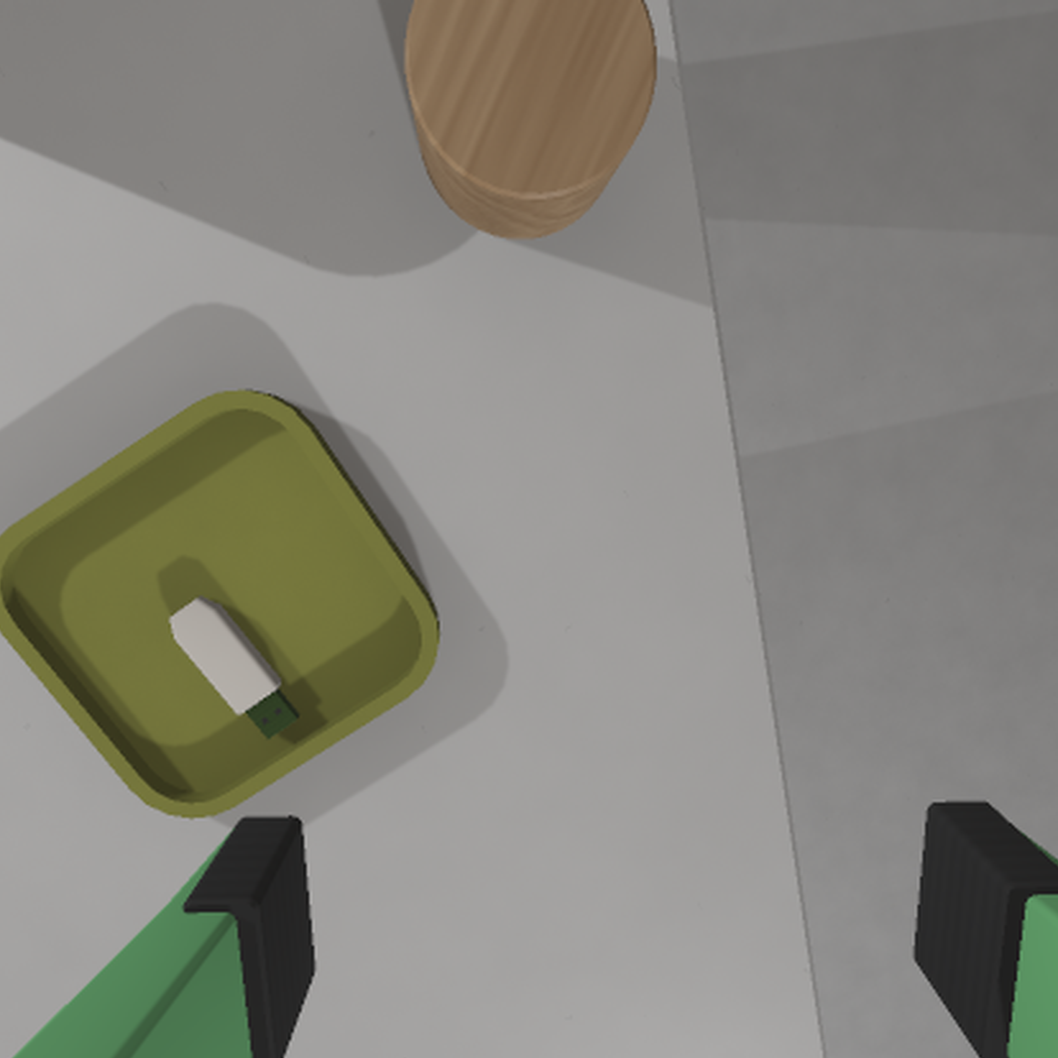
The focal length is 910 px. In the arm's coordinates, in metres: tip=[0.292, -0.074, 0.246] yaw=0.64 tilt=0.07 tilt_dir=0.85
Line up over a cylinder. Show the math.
Cylinder: pixel (527, 103)
Where the gripper would land: (529, 602)
Error right in the picture ≈ -0.001 m
Error up in the picture ≈ 0.131 m
Picture right, in the arm's axes = (cos(yaw), sin(yaw)) = (cos(0.64), sin(0.64)) = (0.802, 0.597)
Picture up, in the arm's axes = (-sin(yaw), cos(yaw)) = (-0.597, 0.802)
Move = error right · picture right + error up · picture up = -0.001 · (0.802, 0.597) + 0.131 · (-0.597, 0.802) = (-0.079, 0.104) m
Goal = tip + move = (0.292, -0.074) + (-0.079, 0.104) = (0.213, 0.030) m
Length of the move = √((-0.079)² + 0.104²) = 0.131 m
Lined up before the move (within 0.02 m)? 0.131 ≥ 0.02, so no
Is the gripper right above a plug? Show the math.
Plug: pixel (233, 665)
Where the gripper would land: (529, 602)
Error right in the picture ≈ -0.094 m
Error up in the picture ≈ -0.015 m
Picture right, in the arm's axes = (cos(yaw), sin(yaw)) = (cos(0.64), sin(0.64)) = (0.802, 0.597)
Picture up, in the arm's axes = (-sin(yaw), cos(yaw)) = (-0.597, 0.802)
Move = error right · picture right + error up · picture up = -0.094 · (0.802, 0.597) + (-0.015) · (-0.597, 0.802) = (-0.066, -0.068) m
Goal = tip + move = (0.292, -0.074) + (-0.066, -0.068) = (0.226, -0.142) m
Length of the move = √((-0.066)² + (-0.068)²) = 0.095 m
Lined up (within 0.02 m)? 0.095 ≥ 0.02, so no
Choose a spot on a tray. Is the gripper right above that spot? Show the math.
Tray: pixel (238, 545)
Where the gripper would land: (529, 602)
Error right in the picture ≈ -0.090 m
Error up in the picture ≈ 0.022 m
Picture right, in the arm's axes = (cos(yaw), sin(yaw)) = (cos(0.64), sin(0.64)) = (0.802, 0.597)
Picture up, in the arm's axes = (-sin(yaw), cos(yaw)) = (-0.597, 0.802)
Move = error right · picture right + error up · picture up = -0.090 · (0.802, 0.597) + 0.022 · (-0.597, 0.802) = (-0.085, -0.036) m
Goal = tip + move = (0.292, -0.074) + (-0.085, -0.036) = (0.207, -0.110) m
Length of the move = √((-0.085)² + (-0.036)²) = 0.092 m
Lined up (within 0.02 m)? 0.092 ≥ 0.02, so no
